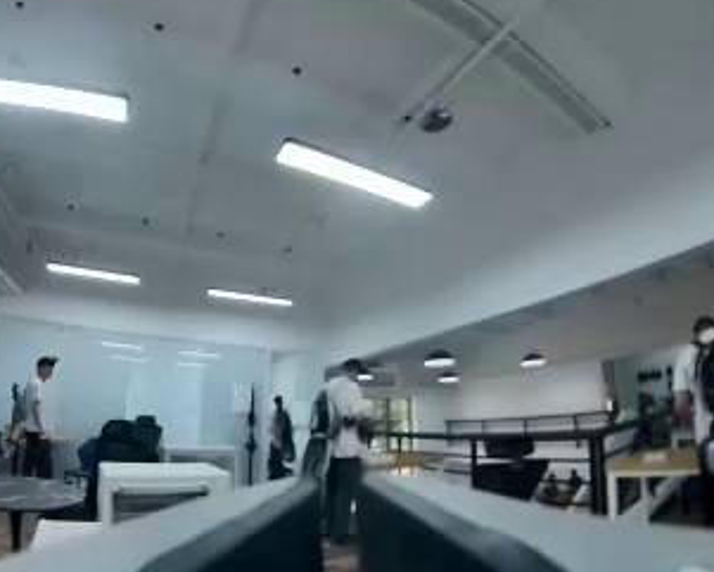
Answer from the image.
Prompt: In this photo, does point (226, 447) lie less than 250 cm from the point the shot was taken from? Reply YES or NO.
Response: NO.

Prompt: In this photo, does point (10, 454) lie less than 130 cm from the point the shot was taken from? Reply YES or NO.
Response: NO.

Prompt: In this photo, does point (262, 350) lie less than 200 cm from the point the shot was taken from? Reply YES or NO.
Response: NO.

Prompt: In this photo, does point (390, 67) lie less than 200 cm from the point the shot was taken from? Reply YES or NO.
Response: NO.

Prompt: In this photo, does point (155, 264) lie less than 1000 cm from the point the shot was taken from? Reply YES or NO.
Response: YES.

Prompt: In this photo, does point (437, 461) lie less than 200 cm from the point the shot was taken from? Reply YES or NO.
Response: NO.

